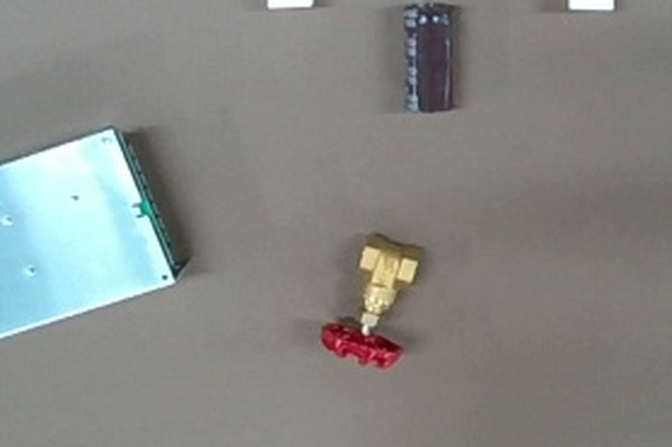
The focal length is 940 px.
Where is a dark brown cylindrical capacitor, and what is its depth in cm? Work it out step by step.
Position in the image: (429, 56)
Edge pixels: (430, 3), (430, 112)
Size in the image = 112 − 3 = 109 px
Physical size ≈ 6.2 cm
Depth = focal length × physical size / size in the image = 940 × 6.2 / 109 = 53.5 cm
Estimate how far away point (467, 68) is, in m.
0.567
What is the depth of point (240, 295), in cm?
59.6
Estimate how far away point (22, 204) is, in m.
0.542
